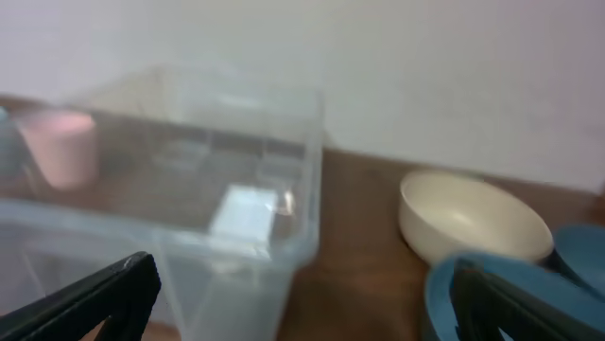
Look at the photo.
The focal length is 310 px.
gripper has to go right for the cream bowl located at (x=473, y=223)?
1: No
2: Yes
-> 2
How deep is the cream bowl located at (x=473, y=223) relative to the fingertips, in the gripper's pointing direction?
1: 29.6 cm
2: 42.0 cm
-> 1
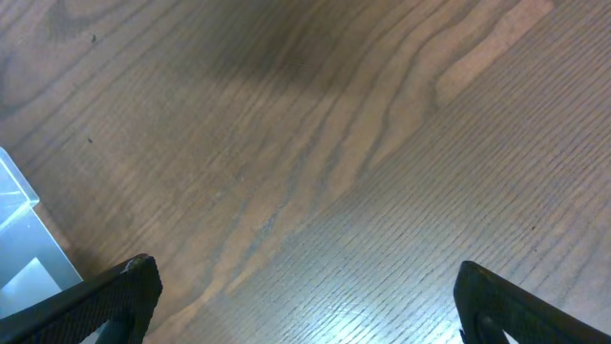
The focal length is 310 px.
gripper has to go right for the container located at (x=19, y=238)?
1: No
2: Yes
-> 1
How deep is the container located at (x=19, y=238) relative to the fingertips, in the gripper's pointing direction?
1: 15.3 cm
2: 7.1 cm
3: 32.8 cm
-> 1
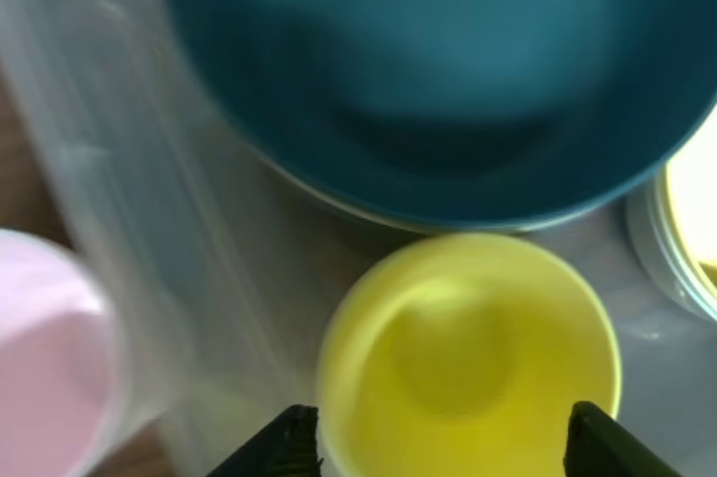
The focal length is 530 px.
gripper has to go right for the yellow cup located at (x=465, y=375)?
1: Yes
2: No
-> 1
How deep is the yellow cup located at (x=465, y=375) relative to the fingertips, in the gripper's pointing direction?
1: 8.4 cm
2: 2.1 cm
3: 4.2 cm
4: 17.1 cm
-> 1
